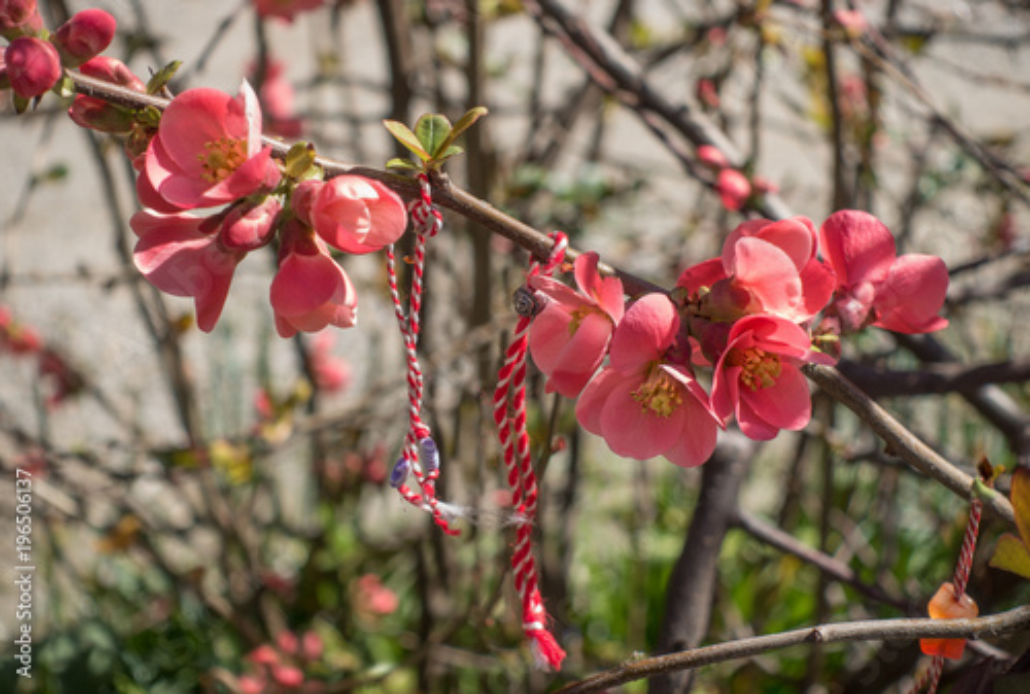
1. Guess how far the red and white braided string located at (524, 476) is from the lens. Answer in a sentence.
The red and white braided string located at (524, 476) appears at a camera distance of 354 millimetres.
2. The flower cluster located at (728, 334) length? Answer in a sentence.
The estimate for the length of the flower cluster located at (728, 334) is 99 millimetres.
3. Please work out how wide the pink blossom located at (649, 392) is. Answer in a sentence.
The true width of the pink blossom located at (649, 392) is 39 millimetres.
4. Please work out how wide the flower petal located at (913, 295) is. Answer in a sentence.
A gripper closing on the flower petal located at (913, 295) needs an opening of about 18 millimetres.
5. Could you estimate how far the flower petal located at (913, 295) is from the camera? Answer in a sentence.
The flower petal located at (913, 295) has a depth from the camera of 346 millimetres.
